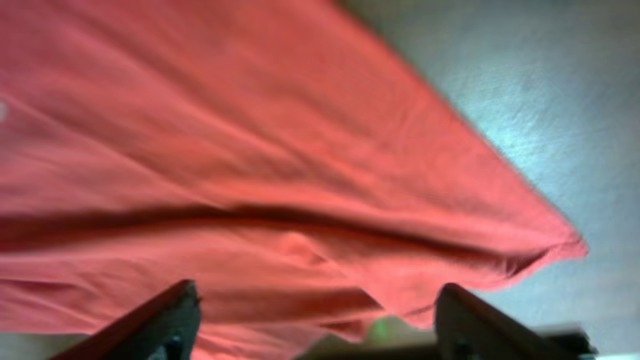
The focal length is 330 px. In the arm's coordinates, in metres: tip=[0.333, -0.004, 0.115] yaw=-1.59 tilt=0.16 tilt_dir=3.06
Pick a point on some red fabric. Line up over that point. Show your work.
Red fabric: pixel (236, 155)
Where the gripper would land: (320, 127)
Error right in the picture ≈ -0.054 m
Error up in the picture ≈ -0.020 m
Picture right, in the arm's axes = (cos(yaw), sin(yaw)) = (cos(-1.59), sin(-1.59)) = (-0.019, -1.000)
Picture up, in the arm's axes = (-sin(yaw), cos(yaw)) = (1.000, -0.019)
Move = error right × picture right + error up × picture up = -0.054 × (-0.019, -1.000) + (-0.020) × (1.000, -0.019) = (-0.019, 0.054) m
New position = tip + move = (0.333, -0.004) + (-0.019, 0.054) = (0.314, 0.050) m
Length of the move = √((-0.019)² + 0.054²) = 0.057 m
Lined up before moving (within 0.02 m)? 0.057 ≥ 0.02, so no
